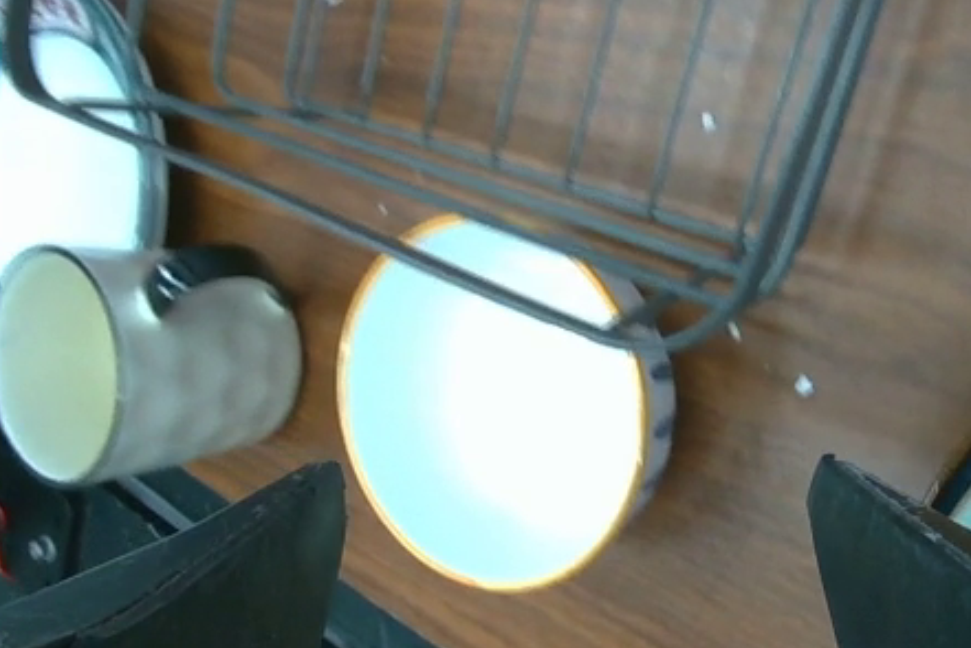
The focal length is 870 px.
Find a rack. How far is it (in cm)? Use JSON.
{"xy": [641, 38], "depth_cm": 27.8}
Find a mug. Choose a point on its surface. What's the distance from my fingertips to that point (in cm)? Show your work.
Where the fingertips would meet: pixel (575, 466), depth ≈ 14.9 cm
Mug: pixel (133, 360), depth ≈ 29.6 cm
Ahead = object depth − fingertip depth = 29.6 − 14.9 = 14.7 cm
Right of the fingertips ≈ -15.3 cm
Down from the fingertips ≈ -1.8 cm
Total distance = √(ahead² + right² + down²) = √(14.7² + (-15.3)² + (-1.8)²) = 21.3 cm
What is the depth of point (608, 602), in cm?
30.2
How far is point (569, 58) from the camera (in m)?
0.292
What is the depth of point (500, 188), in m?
0.310
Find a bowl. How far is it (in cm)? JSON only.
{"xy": [509, 437], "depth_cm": 26.6}
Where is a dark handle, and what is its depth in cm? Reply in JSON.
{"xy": [186, 270], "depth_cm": 29.4}
